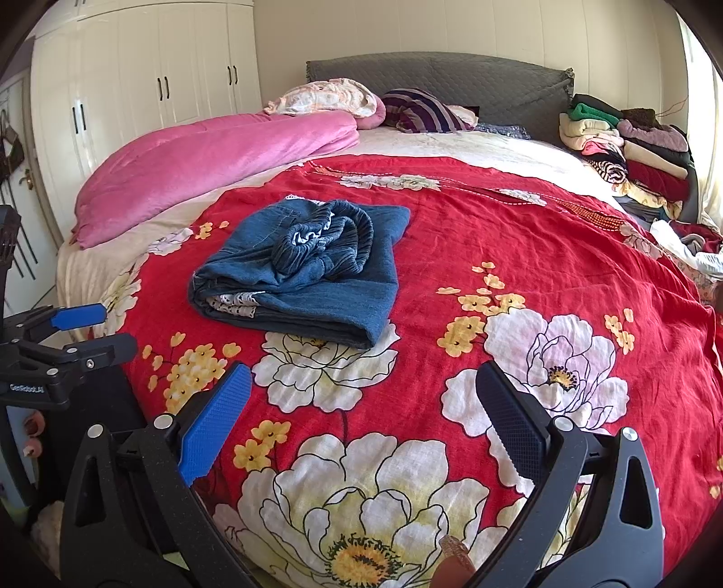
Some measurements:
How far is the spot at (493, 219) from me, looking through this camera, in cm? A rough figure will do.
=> About 38 cm.
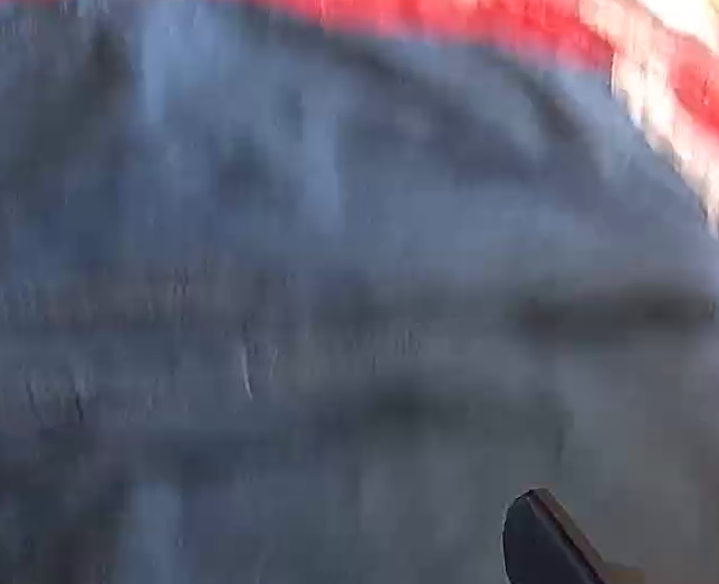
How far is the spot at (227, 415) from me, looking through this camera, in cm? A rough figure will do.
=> About 16 cm.
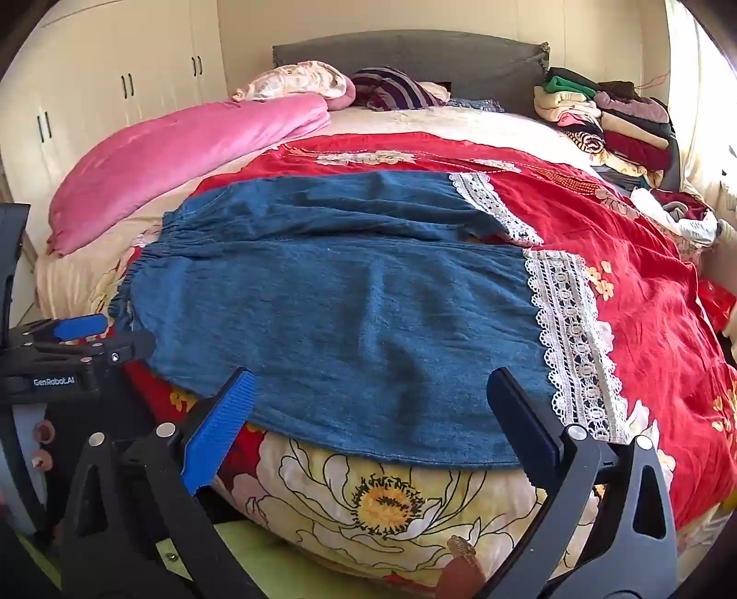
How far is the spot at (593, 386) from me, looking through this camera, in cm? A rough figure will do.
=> About 15 cm.
